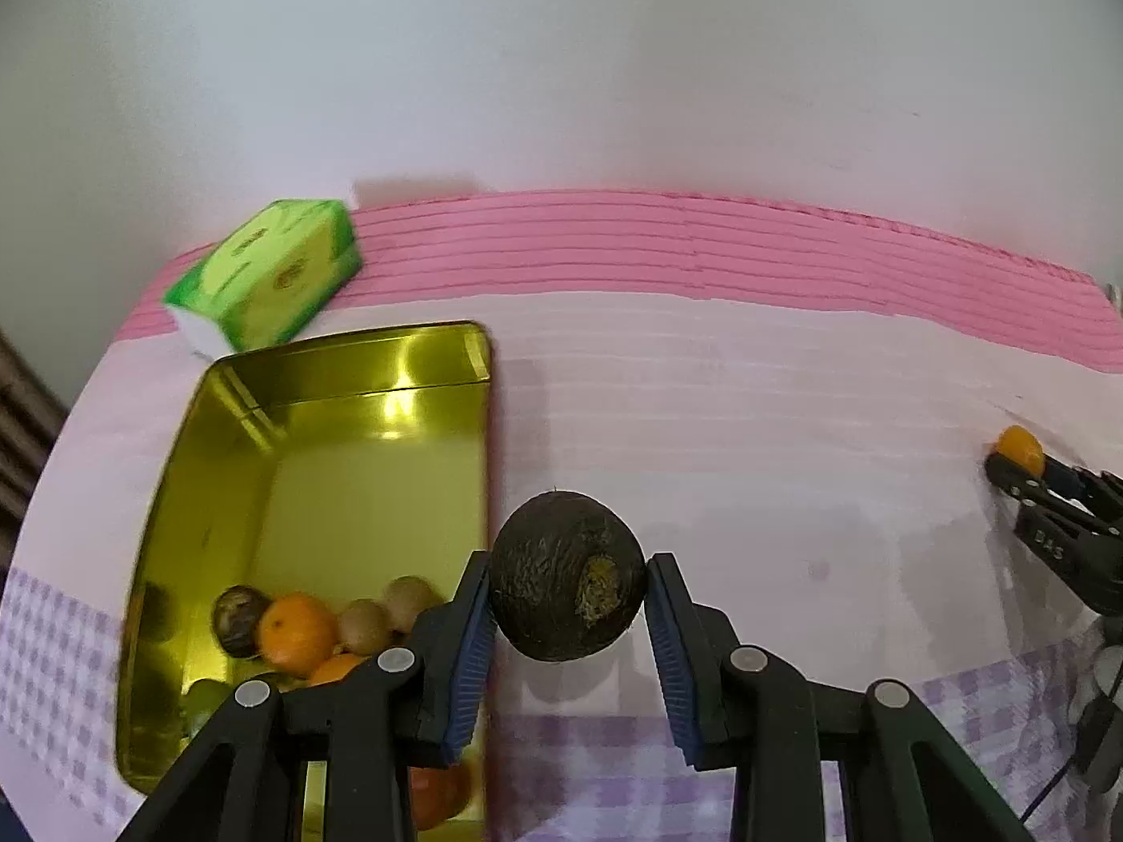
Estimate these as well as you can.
[request] Suppose a lens blur is added that grows stronger with distance from the camera. Which of the orange near 298,628 or the green tissue pack would be more blurred?
a: the orange
b: the green tissue pack
[reply] b
[request] Which direction, left or right from the camera's perspective, does the dark wrinkled fruit near 565,569 travel if someone pushes it directly toward the green tissue pack?
a: right
b: left
[reply] b
[request] Would the green tissue pack take up less of the picture if it were relocated to the orange near 298,628's position?
a: yes
b: no
[reply] b
[request] To guard the orange near 298,628 against a sideways collision with the dark wrinkled fruit near 565,569, on which side of the orange near 298,628 should a bumper go, left or right?
a: left
b: right
[reply] b
[request] Ranking the objects by how close they appear to the image's bottom edge, closest first, does the green tissue pack rank above the orange near 298,628?
a: no
b: yes
[reply] a
[request] Looking at this photo's reflection in a mirror, which side of the picture is the green tissue pack on, right or left?
a: right
b: left
[reply] a
